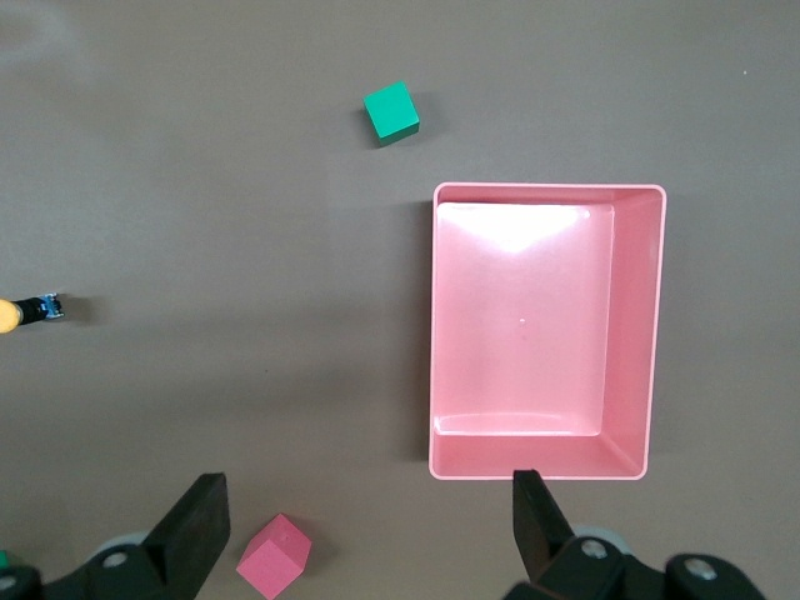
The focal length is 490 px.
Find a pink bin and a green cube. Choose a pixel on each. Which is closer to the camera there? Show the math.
Pink bin: pixel (548, 269), depth ≈ 60.7 cm
Green cube: pixel (390, 105), depth ≈ 54.4 cm
Comparison: 54.4 < 60.7
Answer: green cube
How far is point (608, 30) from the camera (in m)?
0.57
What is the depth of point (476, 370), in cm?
62.4
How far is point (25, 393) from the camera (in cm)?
63.1
